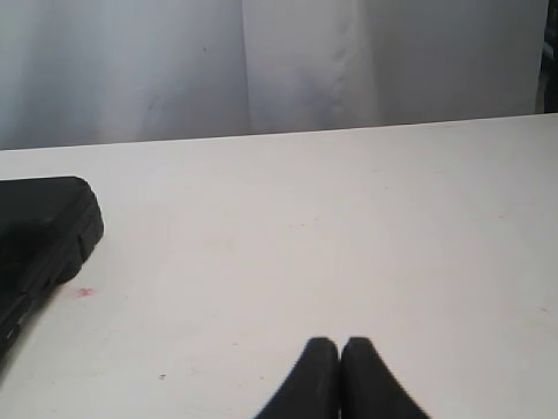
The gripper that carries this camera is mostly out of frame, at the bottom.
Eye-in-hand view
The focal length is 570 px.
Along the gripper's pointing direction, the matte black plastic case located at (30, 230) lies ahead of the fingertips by 314 mm.
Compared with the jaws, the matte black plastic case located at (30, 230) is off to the left.
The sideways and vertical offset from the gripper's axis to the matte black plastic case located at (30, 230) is 225 mm to the left and 61 mm down.
